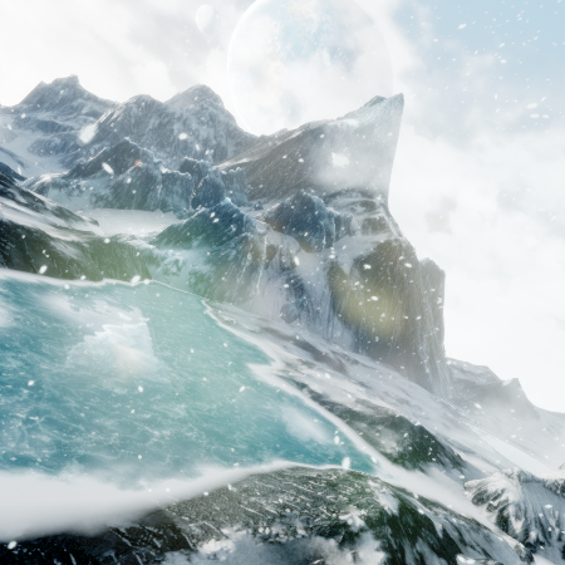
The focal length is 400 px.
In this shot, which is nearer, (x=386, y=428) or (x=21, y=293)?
(x=21, y=293)

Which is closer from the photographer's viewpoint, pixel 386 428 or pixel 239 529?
pixel 239 529

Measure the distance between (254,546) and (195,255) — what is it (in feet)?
70.8

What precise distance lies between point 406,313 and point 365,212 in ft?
44.7

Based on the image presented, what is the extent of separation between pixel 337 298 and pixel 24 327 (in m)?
23.1

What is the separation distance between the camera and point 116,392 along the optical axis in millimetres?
7744

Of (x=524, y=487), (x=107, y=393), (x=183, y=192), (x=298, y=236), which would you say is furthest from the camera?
(x=183, y=192)

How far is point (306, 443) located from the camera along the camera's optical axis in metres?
9.28

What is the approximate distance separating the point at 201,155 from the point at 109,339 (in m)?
76.2

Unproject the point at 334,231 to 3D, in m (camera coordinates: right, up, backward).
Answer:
(4.60, 4.32, -34.38)

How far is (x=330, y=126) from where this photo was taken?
53676 mm

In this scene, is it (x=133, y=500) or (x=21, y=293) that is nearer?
(x=133, y=500)

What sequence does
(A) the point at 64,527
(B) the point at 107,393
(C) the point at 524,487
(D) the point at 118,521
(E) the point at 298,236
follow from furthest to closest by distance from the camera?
(E) the point at 298,236, (C) the point at 524,487, (B) the point at 107,393, (D) the point at 118,521, (A) the point at 64,527

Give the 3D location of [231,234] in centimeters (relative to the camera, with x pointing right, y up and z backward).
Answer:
(-321, 313, -2705)

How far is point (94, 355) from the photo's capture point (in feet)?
29.6

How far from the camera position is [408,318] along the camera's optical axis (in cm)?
3156

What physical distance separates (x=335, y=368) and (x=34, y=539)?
16.1m

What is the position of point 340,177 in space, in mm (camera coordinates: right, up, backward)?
(7285, 12647, -48973)

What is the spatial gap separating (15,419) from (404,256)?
32.0 meters

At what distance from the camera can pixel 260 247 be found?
27381 mm

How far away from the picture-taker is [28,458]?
5020mm

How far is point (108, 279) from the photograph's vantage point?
16.1 metres

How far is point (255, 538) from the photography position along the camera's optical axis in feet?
14.3
